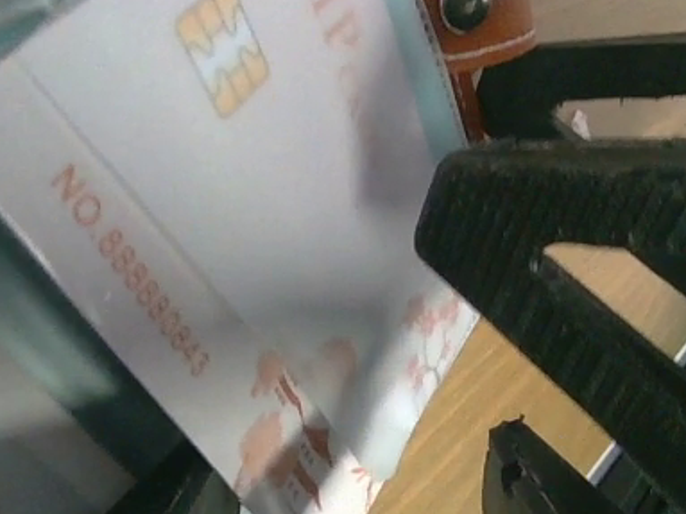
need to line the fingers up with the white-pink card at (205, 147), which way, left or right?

Left.

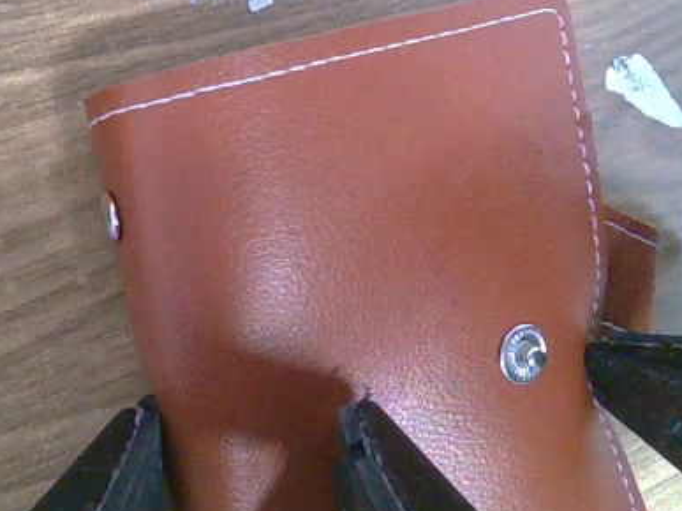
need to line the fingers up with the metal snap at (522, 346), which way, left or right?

Right.

